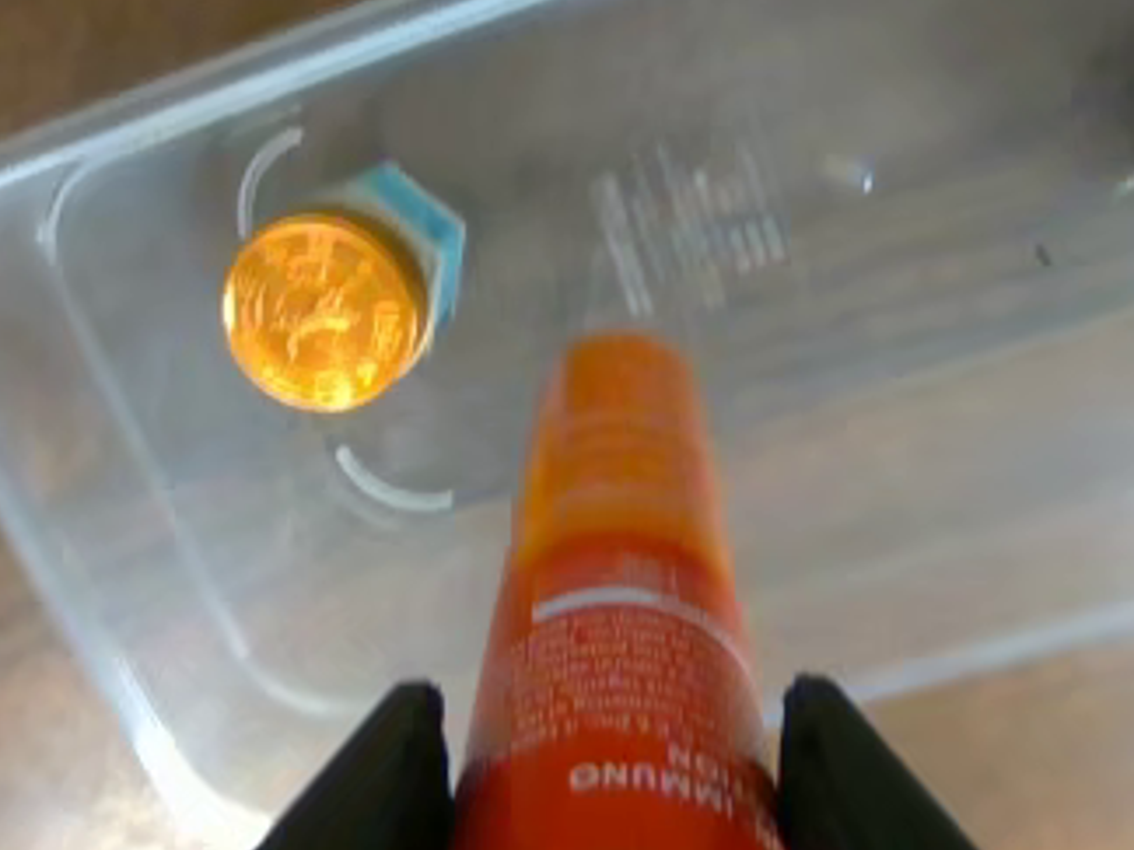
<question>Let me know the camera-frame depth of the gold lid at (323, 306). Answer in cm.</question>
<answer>21.7cm</answer>
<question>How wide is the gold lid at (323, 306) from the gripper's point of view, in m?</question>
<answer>0.040m</answer>
